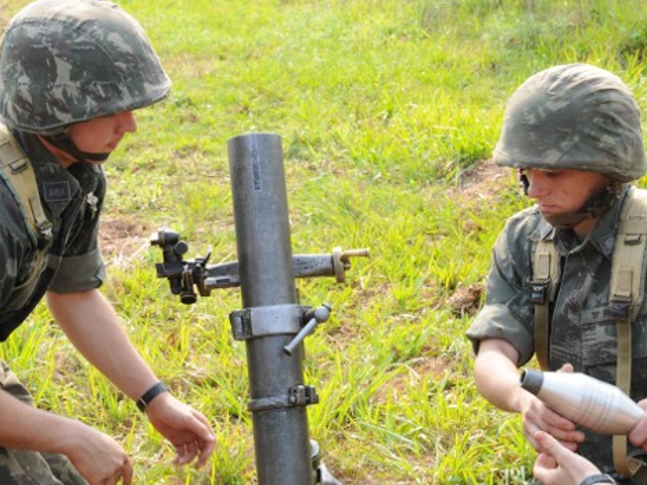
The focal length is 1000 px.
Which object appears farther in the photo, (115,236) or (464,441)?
(115,236)

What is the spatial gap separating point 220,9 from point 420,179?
22.9 ft

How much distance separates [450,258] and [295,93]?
12.4ft

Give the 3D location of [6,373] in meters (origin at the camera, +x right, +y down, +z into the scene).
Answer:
(-1.01, 0.42, 3.21)

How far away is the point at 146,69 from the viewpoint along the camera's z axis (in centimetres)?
293

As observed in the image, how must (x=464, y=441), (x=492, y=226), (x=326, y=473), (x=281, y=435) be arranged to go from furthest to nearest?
(x=492, y=226) > (x=464, y=441) > (x=326, y=473) > (x=281, y=435)

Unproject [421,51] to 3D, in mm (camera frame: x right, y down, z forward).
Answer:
(912, -1766, 9216)

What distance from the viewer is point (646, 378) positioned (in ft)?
9.95

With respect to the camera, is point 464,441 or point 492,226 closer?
point 464,441

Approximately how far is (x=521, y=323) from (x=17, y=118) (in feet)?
5.48

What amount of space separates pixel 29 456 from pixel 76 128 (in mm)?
970

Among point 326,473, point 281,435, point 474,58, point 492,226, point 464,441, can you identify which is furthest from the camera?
point 474,58

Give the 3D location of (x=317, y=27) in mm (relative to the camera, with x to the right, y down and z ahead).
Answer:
(-60, -2377, 11005)

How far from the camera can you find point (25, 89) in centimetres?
278

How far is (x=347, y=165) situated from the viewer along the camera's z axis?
7.34 m

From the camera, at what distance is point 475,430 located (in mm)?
4299

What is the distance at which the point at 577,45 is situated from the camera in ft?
25.3

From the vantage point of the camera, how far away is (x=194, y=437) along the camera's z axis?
3227 mm

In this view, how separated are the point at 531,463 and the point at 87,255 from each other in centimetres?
200

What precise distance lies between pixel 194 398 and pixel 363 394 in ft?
2.70

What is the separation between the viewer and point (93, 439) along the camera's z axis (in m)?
2.69

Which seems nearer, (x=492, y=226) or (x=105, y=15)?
(x=105, y=15)

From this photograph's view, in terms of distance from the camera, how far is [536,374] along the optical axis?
2.53 meters
